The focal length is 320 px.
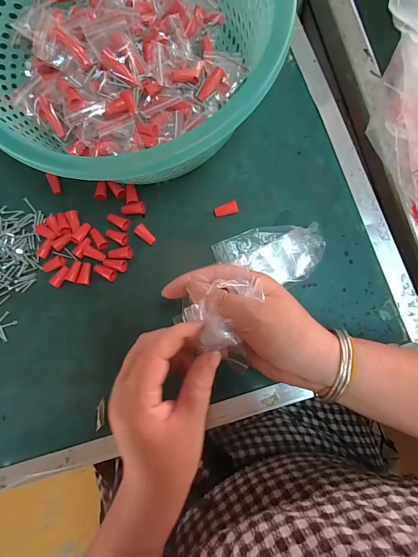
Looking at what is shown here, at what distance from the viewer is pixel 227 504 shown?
0.273m

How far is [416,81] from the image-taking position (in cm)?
26.5

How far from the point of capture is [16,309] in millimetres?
336

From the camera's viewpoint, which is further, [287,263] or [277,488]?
[287,263]

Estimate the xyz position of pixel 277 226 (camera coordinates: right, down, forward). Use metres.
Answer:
(0.066, -0.051, 0.313)

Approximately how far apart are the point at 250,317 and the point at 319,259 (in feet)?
0.380

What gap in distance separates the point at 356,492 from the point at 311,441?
0.142 meters

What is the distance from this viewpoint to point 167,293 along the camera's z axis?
0.247 m

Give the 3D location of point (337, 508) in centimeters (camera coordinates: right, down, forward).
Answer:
(8.4, 15.0, 21.0)

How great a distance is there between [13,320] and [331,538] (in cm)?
32.9

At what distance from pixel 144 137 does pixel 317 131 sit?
0.176 metres

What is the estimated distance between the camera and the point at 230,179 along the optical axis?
0.331 m

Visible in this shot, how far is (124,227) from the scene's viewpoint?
1.075 feet

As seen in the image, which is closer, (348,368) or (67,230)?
(348,368)

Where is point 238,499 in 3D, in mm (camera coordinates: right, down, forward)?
(25, 186, 272)

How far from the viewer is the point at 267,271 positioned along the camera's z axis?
12.16 inches

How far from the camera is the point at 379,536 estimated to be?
179mm

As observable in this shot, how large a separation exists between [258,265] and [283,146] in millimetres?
130

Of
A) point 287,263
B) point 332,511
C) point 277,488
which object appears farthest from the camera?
point 287,263

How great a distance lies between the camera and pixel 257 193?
1.069ft

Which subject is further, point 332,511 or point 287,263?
point 287,263

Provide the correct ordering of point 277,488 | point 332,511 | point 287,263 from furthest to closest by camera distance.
point 287,263
point 277,488
point 332,511

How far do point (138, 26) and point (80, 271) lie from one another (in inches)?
10.03
